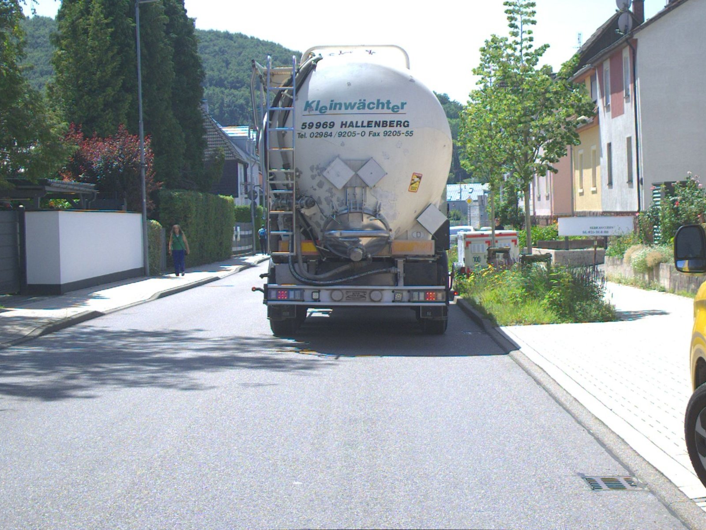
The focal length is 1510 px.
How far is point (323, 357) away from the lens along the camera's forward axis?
17870 mm

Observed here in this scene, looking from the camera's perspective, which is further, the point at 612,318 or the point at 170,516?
the point at 612,318

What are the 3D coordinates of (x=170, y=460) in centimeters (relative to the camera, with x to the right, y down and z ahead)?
(-121, 128, 1002)

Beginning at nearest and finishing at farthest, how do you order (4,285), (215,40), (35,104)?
(4,285), (35,104), (215,40)

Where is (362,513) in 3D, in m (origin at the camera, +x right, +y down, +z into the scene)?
(0.05, 1.32, 8.09)

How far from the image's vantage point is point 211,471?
31.7ft

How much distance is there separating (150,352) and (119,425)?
680 cm

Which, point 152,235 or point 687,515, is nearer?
point 687,515

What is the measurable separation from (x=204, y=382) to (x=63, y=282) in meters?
19.1

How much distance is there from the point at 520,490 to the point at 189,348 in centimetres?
1095

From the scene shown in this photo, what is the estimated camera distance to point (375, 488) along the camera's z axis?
9001mm

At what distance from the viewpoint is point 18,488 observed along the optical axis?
896 centimetres

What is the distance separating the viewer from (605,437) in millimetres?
10915

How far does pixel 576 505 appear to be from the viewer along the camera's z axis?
8324 millimetres

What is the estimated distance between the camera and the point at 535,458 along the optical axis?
33.0 ft

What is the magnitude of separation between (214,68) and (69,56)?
9993 millimetres

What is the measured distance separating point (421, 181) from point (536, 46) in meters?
6.69

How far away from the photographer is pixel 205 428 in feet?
37.7

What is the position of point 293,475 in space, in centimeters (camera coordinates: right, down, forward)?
(-37, 130, 942)

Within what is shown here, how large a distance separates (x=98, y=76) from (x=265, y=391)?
41.7 m

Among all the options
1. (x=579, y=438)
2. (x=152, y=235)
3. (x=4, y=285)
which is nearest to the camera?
(x=579, y=438)

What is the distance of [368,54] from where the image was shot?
19026 mm

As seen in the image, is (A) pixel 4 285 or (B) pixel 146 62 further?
(B) pixel 146 62
